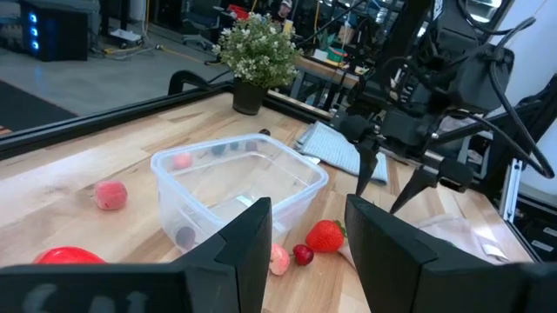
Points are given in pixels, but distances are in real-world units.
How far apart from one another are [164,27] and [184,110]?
18.131 feet

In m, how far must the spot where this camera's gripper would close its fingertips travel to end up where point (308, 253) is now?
0.213

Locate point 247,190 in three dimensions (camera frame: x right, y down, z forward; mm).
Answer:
(-48, 45, 400)

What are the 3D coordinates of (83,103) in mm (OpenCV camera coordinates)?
(-1574, -439, 2223)

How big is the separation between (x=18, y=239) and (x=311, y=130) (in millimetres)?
544

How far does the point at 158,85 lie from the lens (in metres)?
3.050

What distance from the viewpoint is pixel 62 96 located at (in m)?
2.216

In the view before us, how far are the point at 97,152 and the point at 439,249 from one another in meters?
0.419

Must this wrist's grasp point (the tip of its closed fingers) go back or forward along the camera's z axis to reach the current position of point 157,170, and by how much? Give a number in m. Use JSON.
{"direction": "forward", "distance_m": 0.134}

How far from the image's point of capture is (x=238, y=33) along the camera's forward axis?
1.862 feet

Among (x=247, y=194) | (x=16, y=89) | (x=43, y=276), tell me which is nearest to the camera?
(x=43, y=276)

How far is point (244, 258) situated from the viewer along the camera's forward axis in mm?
62

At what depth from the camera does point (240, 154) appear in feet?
1.167

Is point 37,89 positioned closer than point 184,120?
No

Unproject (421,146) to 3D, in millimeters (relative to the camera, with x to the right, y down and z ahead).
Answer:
(186, -17, 372)

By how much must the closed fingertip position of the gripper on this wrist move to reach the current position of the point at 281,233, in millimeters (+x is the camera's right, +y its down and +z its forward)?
(-10, 68, 219)

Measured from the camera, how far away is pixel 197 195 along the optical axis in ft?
1.102

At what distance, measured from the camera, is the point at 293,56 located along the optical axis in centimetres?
60.3

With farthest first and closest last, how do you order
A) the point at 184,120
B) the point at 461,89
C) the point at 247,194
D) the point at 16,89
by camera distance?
the point at 16,89 > the point at 184,120 > the point at 247,194 > the point at 461,89

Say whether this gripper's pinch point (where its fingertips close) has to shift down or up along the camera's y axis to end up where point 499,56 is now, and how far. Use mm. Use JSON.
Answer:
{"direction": "up", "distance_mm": 134}

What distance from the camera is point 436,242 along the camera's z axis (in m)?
0.067

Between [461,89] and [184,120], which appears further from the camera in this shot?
[184,120]

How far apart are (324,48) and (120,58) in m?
2.622

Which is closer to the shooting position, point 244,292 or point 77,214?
point 244,292

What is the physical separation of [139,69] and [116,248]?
359.1cm

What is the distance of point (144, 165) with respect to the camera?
38.1cm

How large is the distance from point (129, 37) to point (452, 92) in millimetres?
4326
